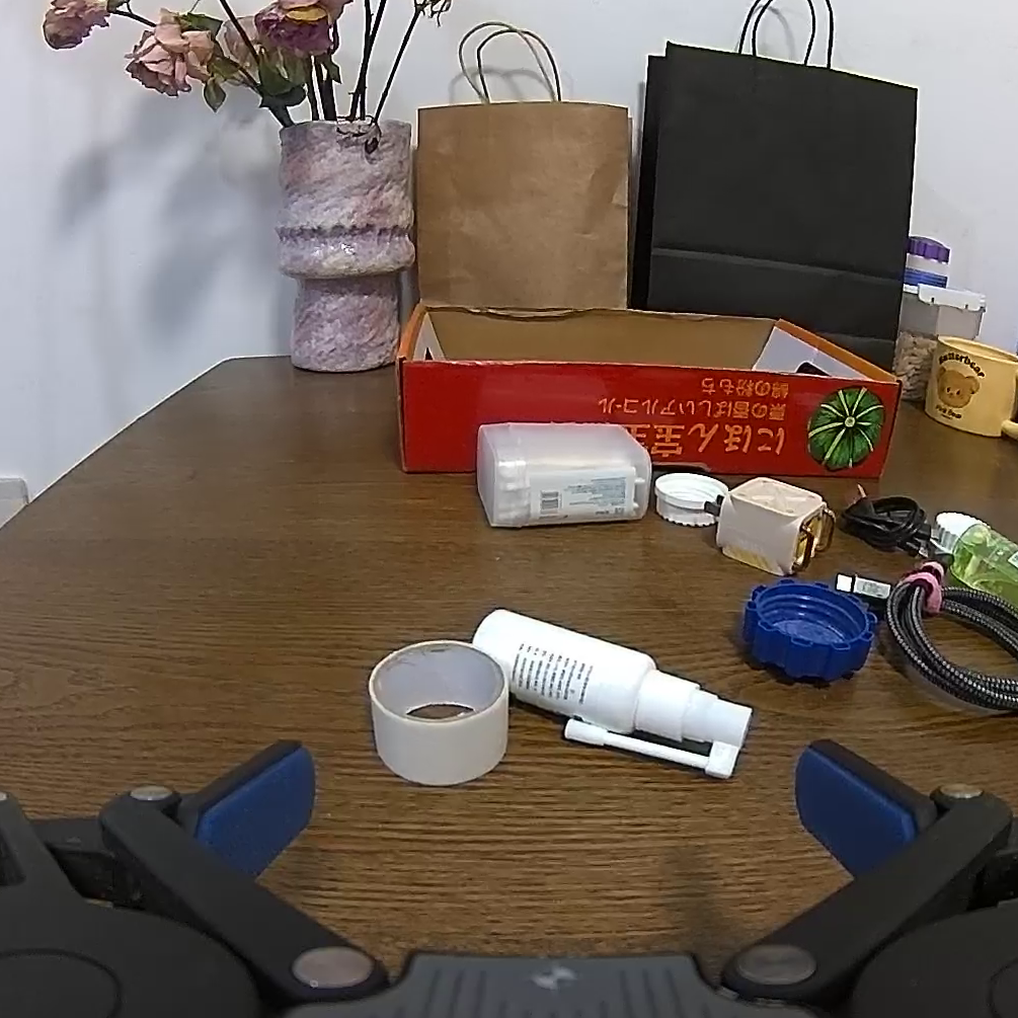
[request] To put a marker next to the blue ridged cap @ column 805, row 645 on the side nearest the white tape roll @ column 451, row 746, should it go on the left or right of the blue ridged cap @ column 805, row 645 in the photo?
[reply] left
[request] Taking error as where the robot ended minus where it should be, in image x increasing rightward: if it should be at the white tape roll but ended at the blue ridged cap @ column 805, row 645, is the error positive or negative?
[reply] positive
[request] Is it false that the red box @ column 715, row 394 sits left of the photo's centre?
[reply] yes
[request] If this photo were rotated 90 degrees clockwise, would the red box @ column 715, row 394 end up nearer the bottom or top?
[reply] bottom
